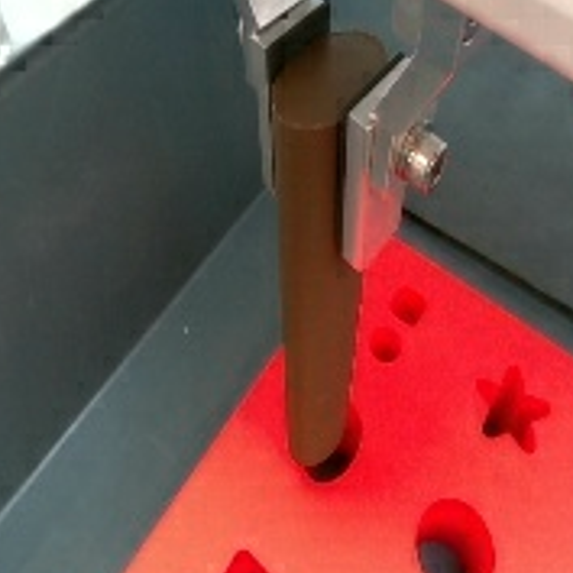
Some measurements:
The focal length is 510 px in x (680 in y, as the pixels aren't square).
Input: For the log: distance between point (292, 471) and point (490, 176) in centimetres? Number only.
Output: 21.7
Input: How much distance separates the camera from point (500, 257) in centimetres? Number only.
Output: 35.5
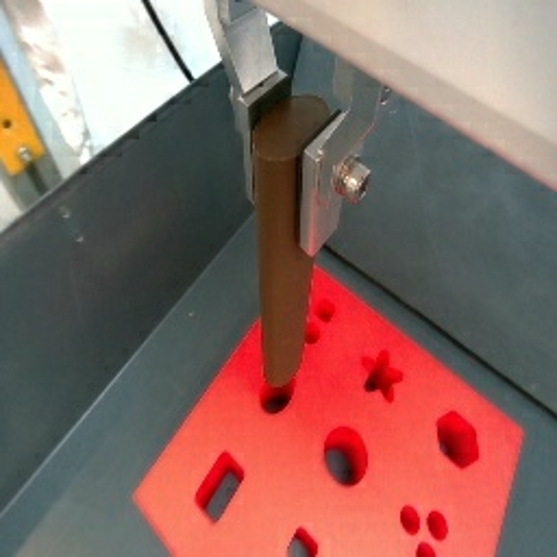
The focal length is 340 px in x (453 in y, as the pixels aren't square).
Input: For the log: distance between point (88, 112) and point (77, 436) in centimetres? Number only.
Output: 23.3
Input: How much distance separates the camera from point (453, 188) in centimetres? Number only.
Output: 36.2
